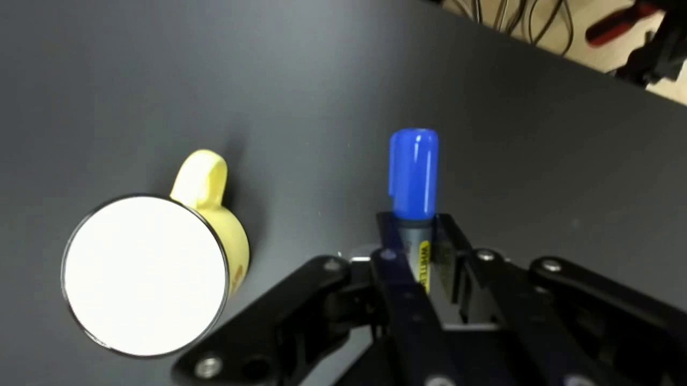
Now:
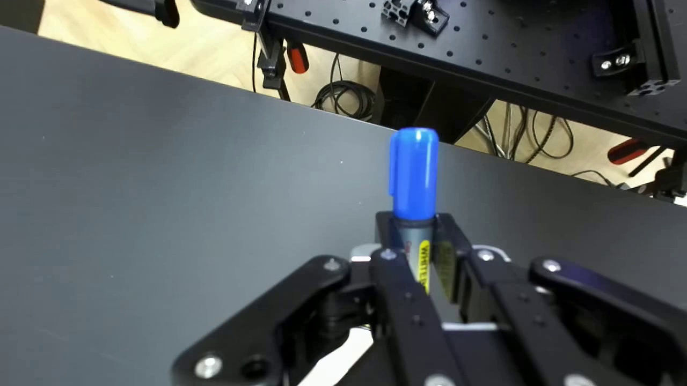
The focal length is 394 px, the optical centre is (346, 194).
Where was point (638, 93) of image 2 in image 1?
out of view
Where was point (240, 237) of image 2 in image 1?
[64, 85]
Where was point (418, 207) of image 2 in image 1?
moved
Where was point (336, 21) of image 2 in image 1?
out of view
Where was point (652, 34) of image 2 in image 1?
out of view
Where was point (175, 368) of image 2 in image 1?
on the gripper
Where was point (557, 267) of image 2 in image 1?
on the gripper
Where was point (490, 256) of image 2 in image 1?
on the gripper
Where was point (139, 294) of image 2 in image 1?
out of view
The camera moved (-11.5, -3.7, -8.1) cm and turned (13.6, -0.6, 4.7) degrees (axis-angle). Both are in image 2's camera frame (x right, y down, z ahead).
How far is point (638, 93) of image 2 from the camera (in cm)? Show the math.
Match in image 1: out of view, so can't triangulate
Depth ≈ 38.5 cm
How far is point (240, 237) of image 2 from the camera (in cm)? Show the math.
Match in image 1: (64, 85)
Lens distortion: small
Without the rotation = (64, 85) rotated by (-13.6, 0.6, -4.7) degrees = (74, 204)
Disparity in x = 74 - 240 = -166 px
Pixels from centre = 74 - 346 = -272 px
Depth = (focal length × move right - pixels from centre × move ahead) / disparity = (394 × (-11.5) - (-272) × (-8.1)) / (-166) = (-4531 - 2203.2) / (-166) = -6734.2 / (-166) = 40.6 cm
